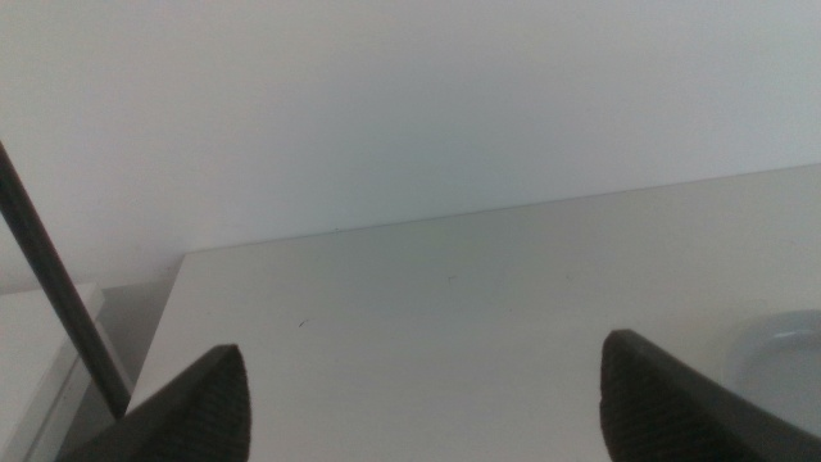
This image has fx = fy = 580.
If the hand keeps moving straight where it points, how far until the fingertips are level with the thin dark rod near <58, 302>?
28.5 centimeters.
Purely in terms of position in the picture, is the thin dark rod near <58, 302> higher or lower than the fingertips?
Higher.
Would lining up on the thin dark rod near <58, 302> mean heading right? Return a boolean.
False
